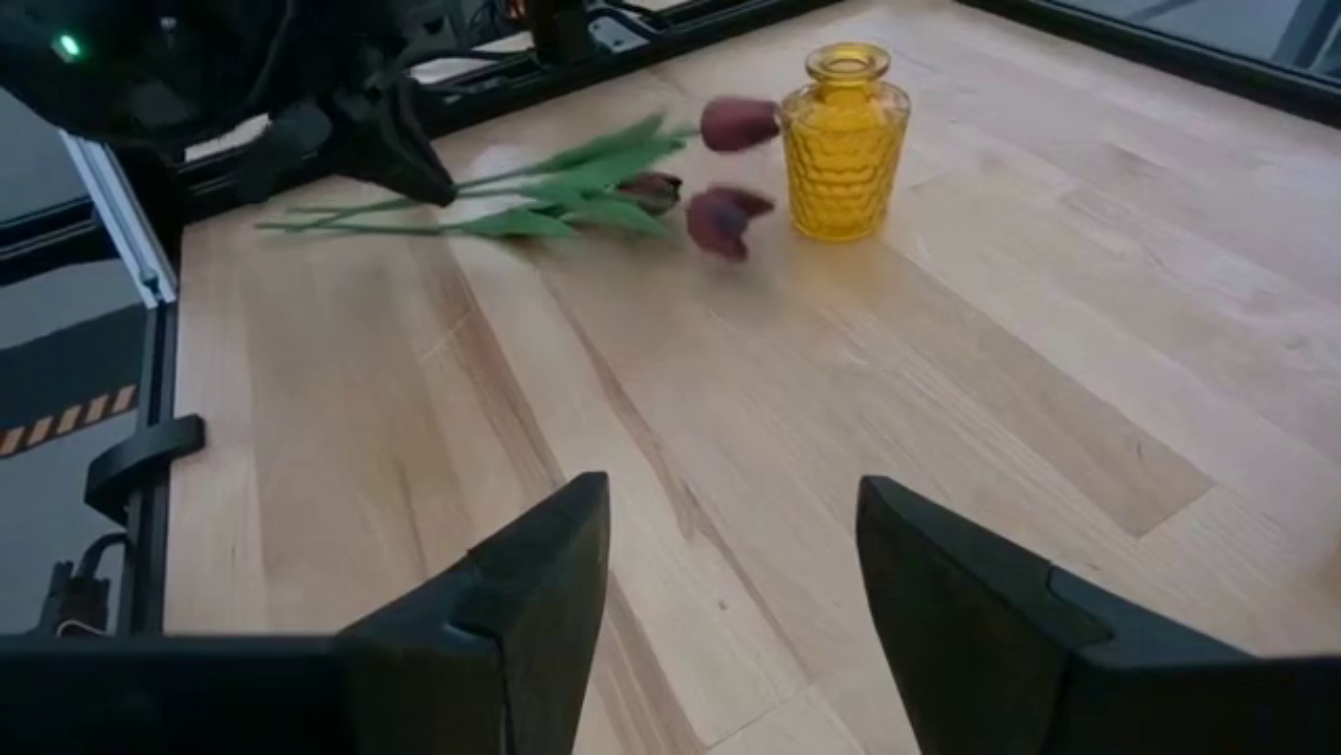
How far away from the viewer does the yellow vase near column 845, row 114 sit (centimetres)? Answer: 37.1 centimetres
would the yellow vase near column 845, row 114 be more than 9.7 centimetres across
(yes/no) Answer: no
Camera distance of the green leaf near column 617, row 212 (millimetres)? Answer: 452 millimetres
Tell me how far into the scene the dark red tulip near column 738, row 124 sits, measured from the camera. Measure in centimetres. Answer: 44.5 centimetres
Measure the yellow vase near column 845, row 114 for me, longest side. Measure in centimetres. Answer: 10.9 centimetres
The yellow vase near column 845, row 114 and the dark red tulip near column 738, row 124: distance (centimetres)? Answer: 9.3 centimetres
